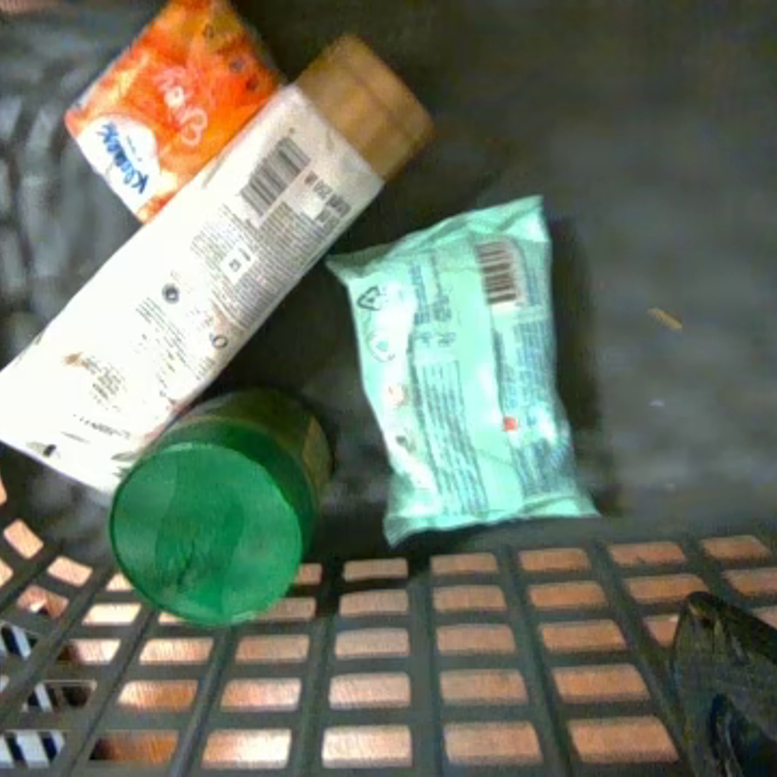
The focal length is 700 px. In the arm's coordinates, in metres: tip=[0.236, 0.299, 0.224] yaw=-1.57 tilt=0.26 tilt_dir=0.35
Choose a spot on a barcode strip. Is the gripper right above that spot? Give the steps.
Barcode strip: pixel (285, 160)
Spot straight below the gripper: (377, 381)
Offset right in the picture ≈ -0.032 m
Offset up in the picture ≈ 0.078 m
Picture right, in the arm's axes = (cos(yaw), sin(yaw)) = (cos(-1.57), sin(-1.57)) = (0.001, -1.000)
Picture up, in the arm's axes = (-sin(yaw), cos(yaw)) = (1.000, 0.001)
Move = offset right × picture right + offset up × picture up = -0.032 × (0.001, -1.000) + 0.078 × (1.000, 0.001) = (0.078, 0.032) m
Goal = tip + move = (0.236, 0.299) + (0.078, 0.032) = (0.314, 0.331) m
Length of the move = √(0.078² + 0.032²) = 0.084 m
Lined up (within 0.02 m)? 0.084 ≥ 0.02, so no
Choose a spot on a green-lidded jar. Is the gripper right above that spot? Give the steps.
Green-lidded jar: pixel (219, 495)
Spot straight below the gripper: (377, 381)
Offset right in the picture ≈ -0.049 m
Offset up in the picture ≈ -0.029 m
Picture right, in the arm's axes = (cos(yaw), sin(yaw)) = (cos(-1.57), sin(-1.57)) = (0.001, -1.000)
Picture up, in the arm's axes = (-sin(yaw), cos(yaw)) = (1.000, 0.001)
Move = offset right × picture right + offset up × picture up = -0.049 × (0.001, -1.000) + (-0.029) × (1.000, 0.001) = (-0.029, 0.049) m
Goal = tip + move = (0.236, 0.299) + (-0.029, 0.049) = (0.207, 0.348) m
Length of the move = √((-0.029)² + 0.049²) = 0.057 m
Lined up (within 0.02 m)? 0.057 ≥ 0.02, so no
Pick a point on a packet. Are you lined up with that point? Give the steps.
Packet: pixel (160, 111)
Spot straight below the gripper: (377, 381)
Offset right in the picture ≈ -0.081 m
Offset up in the picture ≈ 0.097 m
Picture right, in the arm's axes = (cos(yaw), sin(yaw)) = (cos(-1.57), sin(-1.57)) = (0.001, -1.000)
Picture up, in the arm's axes = (-sin(yaw), cos(yaw)) = (1.000, 0.001)
Move = offset right × picture right + offset up × picture up = -0.081 × (0.001, -1.000) + 0.097 × (1.000, 0.001) = (0.097, 0.081) m
Goal = tip + move = (0.236, 0.299) + (0.097, 0.081) = (0.333, 0.380) m
Length of the move = √(0.097² + 0.081²) = 0.126 m
Lined up (within 0.02 m)? 0.126 ≥ 0.02, so no
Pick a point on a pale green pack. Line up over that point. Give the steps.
Pale green pack: pixel (450, 290)
Spot straight below the gripper: (377, 381)
Offset right in the picture ≈ 0.025 m
Offset up in the picture ≈ 0.035 m
Picture right, in the arm's axes = (cos(yaw), sin(yaw)) = (cos(-1.57), sin(-1.57)) = (0.001, -1.000)
Picture up, in the arm's axes = (-sin(yaw), cos(yaw)) = (1.000, 0.001)
Move = offset right × picture right + offset up × picture up = 0.025 × (0.001, -1.000) + 0.035 × (1.000, 0.001) = (0.035, -0.025) m
Goal = tip + move = (0.236, 0.299) + (0.035, -0.025) = (0.271, 0.274) m
Length of the move = √(0.035² + (-0.025)²) = 0.043 m
Lined up before the move (within 0.02 m)? 0.043 ≥ 0.02, so no
